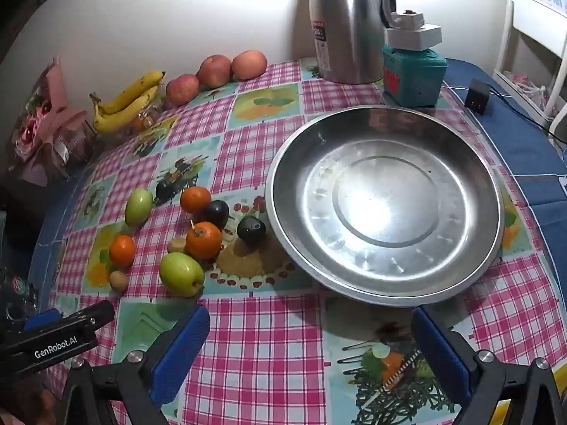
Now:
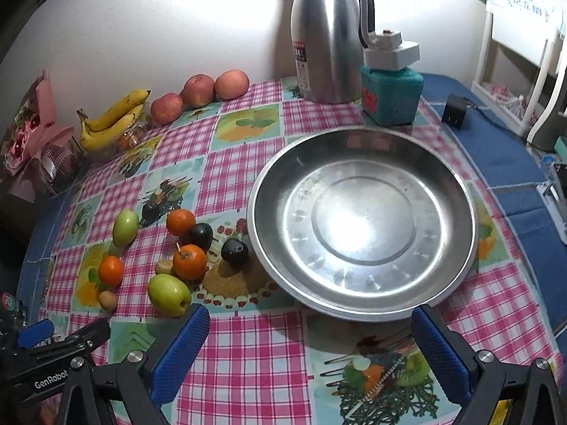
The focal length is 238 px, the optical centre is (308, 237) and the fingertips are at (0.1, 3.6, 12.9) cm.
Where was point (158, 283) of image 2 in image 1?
[170, 262]
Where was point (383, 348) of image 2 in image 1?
[403, 336]
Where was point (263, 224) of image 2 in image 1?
[281, 202]
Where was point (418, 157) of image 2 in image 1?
[442, 138]
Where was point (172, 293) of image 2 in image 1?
[184, 273]
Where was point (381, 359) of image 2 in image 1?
[402, 347]
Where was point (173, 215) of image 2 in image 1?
[187, 193]
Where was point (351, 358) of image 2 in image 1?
[370, 345]
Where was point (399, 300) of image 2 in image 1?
[422, 285]
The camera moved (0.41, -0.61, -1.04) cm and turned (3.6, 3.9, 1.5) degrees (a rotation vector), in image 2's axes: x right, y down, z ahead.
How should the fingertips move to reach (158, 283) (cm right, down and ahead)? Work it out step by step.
Same point in image 1: (170, 262)
Lens distortion: too large to triangulate
Estimated depth ≈ 19.2 cm
Right of the camera ≈ -14.4 cm
Down from the camera ≈ 4.3 cm
From the fingertips = (right, down, depth) - fingertips = (-14.4, 4.3, 19.2) - (0.1, 3.6, 12.9) = (-14.5, 0.7, 6.3) cm
Between the fingers? no
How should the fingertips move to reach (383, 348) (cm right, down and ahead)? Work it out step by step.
Same point in image 1: (403, 336)
Lens distortion: too large to triangulate
Estimated depth ≈ 17.3 cm
Right of the camera ≈ 6.1 cm
Down from the camera ≈ 9.1 cm
From the fingertips = (right, down, depth) - fingertips = (6.1, 9.1, 17.3) - (0.1, 3.6, 12.9) = (6.0, 5.5, 4.4) cm
Between the fingers? no
